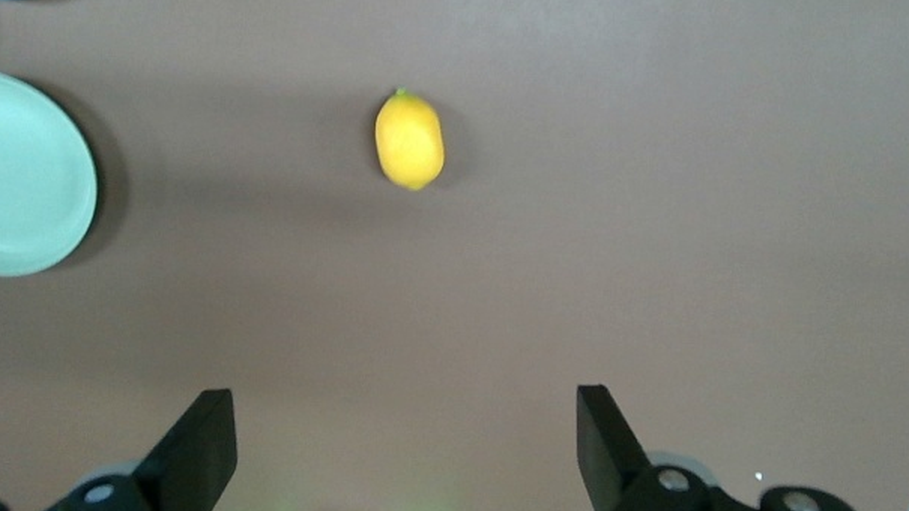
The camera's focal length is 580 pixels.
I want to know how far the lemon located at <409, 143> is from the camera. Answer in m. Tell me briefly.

Somewhere near 0.510 metres.

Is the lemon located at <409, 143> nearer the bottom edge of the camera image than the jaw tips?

No.

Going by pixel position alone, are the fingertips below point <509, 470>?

No.

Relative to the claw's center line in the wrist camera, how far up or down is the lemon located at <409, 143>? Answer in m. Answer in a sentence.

I'd say 0.053 metres up.

